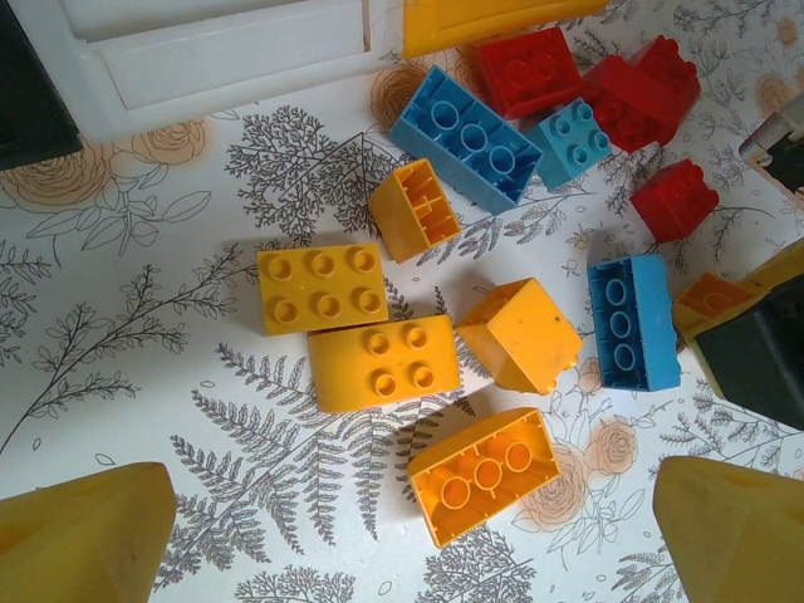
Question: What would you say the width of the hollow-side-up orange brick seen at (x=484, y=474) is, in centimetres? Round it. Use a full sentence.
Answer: Width-wise, the hollow-side-up orange brick seen at (x=484, y=474) comes in at 4 centimetres.

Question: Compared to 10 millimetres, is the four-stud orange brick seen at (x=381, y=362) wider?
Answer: yep

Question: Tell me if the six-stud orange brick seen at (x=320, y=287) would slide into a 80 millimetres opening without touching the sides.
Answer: yep

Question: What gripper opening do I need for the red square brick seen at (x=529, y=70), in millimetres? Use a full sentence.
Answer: To grasp the red square brick seen at (x=529, y=70), the gripper must open about 34 millimetres.

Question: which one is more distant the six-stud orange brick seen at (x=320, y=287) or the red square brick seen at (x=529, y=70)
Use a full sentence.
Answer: In terms of distance to the camera, between the six-stud orange brick seen at (x=320, y=287) and the red square brick seen at (x=529, y=70) the larger belongs to the red square brick.

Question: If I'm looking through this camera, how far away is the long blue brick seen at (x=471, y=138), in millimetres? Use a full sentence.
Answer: The camera sees the long blue brick seen at (x=471, y=138) at a depth of 220 millimetres.

